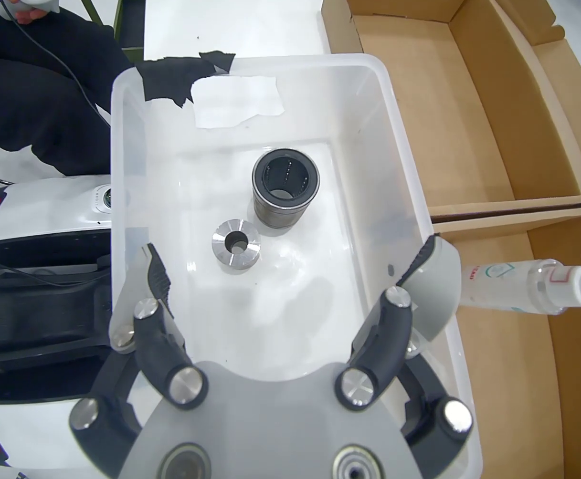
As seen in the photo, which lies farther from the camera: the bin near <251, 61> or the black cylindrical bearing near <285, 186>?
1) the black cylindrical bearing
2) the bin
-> 1) the black cylindrical bearing
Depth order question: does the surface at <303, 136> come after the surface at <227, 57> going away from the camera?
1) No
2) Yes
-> 2) Yes
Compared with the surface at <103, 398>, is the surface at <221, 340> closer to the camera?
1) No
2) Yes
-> 1) No
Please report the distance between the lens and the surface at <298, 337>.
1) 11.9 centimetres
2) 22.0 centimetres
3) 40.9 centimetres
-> 2) 22.0 centimetres
